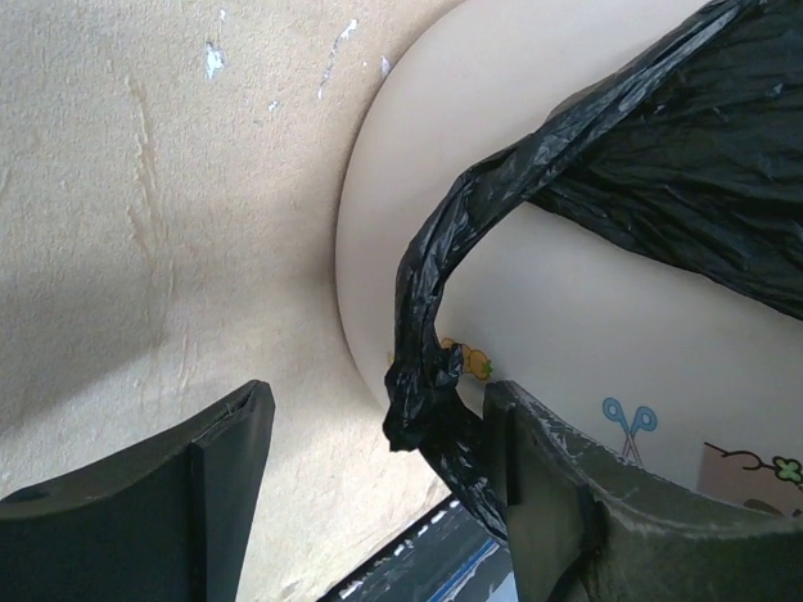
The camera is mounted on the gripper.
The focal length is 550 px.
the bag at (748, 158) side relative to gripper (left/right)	right
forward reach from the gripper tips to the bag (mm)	16
